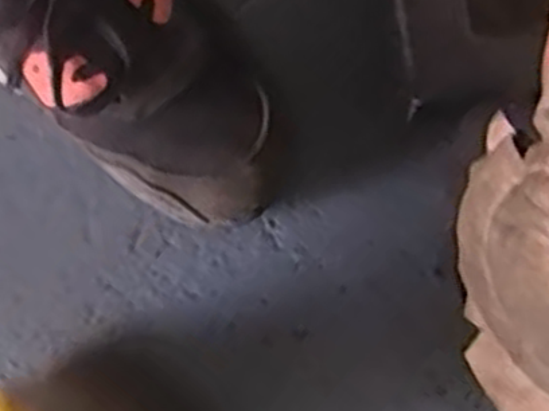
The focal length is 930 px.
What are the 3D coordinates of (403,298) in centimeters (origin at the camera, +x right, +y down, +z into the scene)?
(6.8, 5.0, 49.5)

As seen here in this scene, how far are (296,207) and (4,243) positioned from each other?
0.164 meters

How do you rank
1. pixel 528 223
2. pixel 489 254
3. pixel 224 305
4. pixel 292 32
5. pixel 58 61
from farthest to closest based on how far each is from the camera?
1. pixel 292 32
2. pixel 224 305
3. pixel 58 61
4. pixel 489 254
5. pixel 528 223

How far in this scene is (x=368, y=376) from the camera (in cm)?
48.5

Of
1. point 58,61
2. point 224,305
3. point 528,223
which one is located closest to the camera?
point 528,223

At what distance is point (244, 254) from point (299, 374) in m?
0.072

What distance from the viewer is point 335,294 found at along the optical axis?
1.637ft

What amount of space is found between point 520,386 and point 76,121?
25.2 cm

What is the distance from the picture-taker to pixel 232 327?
0.494 meters

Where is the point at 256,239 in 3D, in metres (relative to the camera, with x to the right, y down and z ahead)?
(-0.010, 0.019, 0.508)

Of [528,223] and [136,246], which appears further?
[136,246]

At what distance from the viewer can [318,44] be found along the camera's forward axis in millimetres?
550

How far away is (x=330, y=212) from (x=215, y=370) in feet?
0.348

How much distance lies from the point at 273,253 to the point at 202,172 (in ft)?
0.222

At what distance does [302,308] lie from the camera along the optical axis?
0.498m

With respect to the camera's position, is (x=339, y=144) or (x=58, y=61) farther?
(x=339, y=144)

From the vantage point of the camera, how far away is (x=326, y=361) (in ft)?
1.606

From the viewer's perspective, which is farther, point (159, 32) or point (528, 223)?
point (159, 32)

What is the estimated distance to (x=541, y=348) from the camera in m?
0.325

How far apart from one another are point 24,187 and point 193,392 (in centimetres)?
15.4

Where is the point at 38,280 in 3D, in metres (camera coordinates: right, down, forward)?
(-0.130, 0.041, 0.501)

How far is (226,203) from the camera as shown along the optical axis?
18.58 inches

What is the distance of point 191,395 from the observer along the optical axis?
1.564 feet
